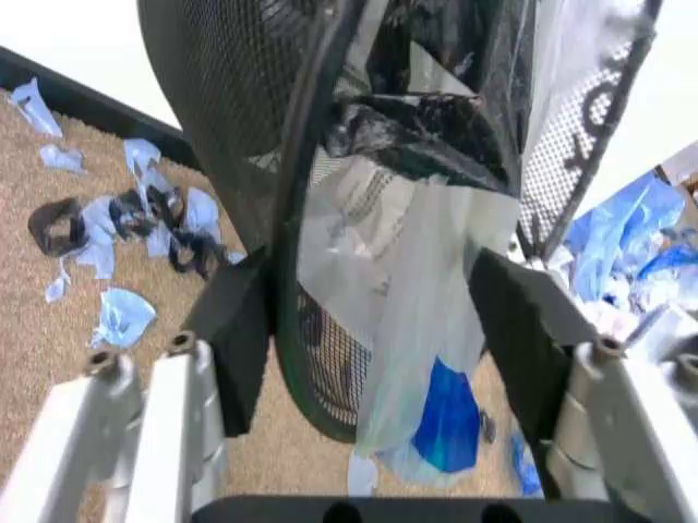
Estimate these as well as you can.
Question: As seen in the photo, which lies farther from the camera: the point at 671,129 or the point at 85,223?
Answer: The point at 671,129 lies farther out.

Question: distance camera the point at 144,206
(Unit: millimetres) No need to be exact.
Answer: The point at 144,206 sits about 483 mm away.

Question: Depth-wise, which is further back, the point at 520,478 or the point at 16,321?
Answer: Probably the point at 520,478.

Question: what depth is the point at 137,112 at
(Unit: millimetres) No need to be exact.
Answer: Close to 478 mm.

Question: Distance between the point at 137,112 and the point at 520,478 please
(Unit: millimetres) No need to be exact.
Answer: 823 mm

